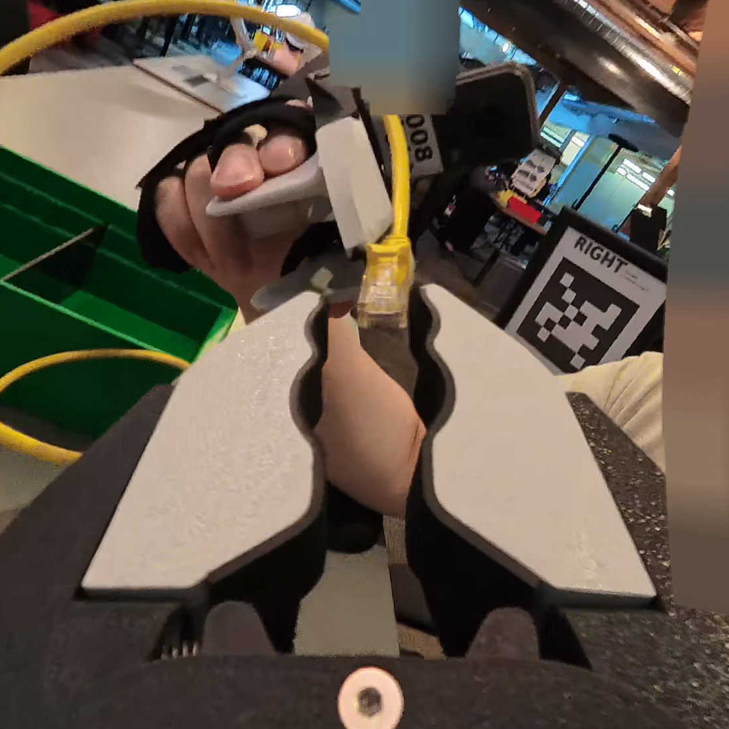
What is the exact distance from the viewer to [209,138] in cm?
21.8

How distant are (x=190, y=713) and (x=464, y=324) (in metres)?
0.08

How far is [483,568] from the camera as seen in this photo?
68 mm

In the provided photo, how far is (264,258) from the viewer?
0.23 m

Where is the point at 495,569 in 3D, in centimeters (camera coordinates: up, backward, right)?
(-2.5, -6.7, 1.6)

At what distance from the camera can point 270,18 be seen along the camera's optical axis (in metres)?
0.16

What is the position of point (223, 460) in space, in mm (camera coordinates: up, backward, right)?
(-14, -81, -21)

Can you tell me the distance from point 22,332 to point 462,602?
14.64 inches

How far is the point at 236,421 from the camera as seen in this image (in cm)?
8.8

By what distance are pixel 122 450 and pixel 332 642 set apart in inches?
13.54

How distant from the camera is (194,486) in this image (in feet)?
0.25

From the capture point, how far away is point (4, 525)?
1.078 feet

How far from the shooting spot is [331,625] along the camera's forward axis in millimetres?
388

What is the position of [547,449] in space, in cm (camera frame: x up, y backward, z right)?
(-1.3, -8.2, 2.9)

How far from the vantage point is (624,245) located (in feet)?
2.54

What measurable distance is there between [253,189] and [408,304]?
8.0 cm
